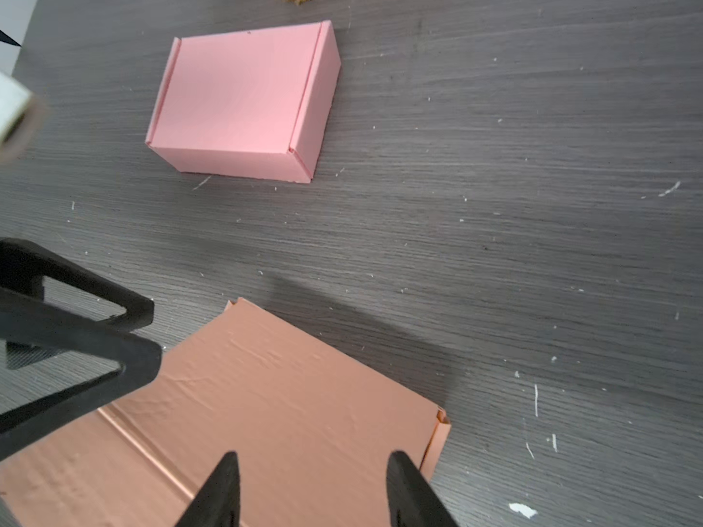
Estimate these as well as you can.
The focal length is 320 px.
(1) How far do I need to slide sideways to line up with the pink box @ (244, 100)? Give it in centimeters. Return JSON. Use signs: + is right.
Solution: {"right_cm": -5.3}
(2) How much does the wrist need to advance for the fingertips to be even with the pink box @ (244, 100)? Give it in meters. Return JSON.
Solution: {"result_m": 0.232}
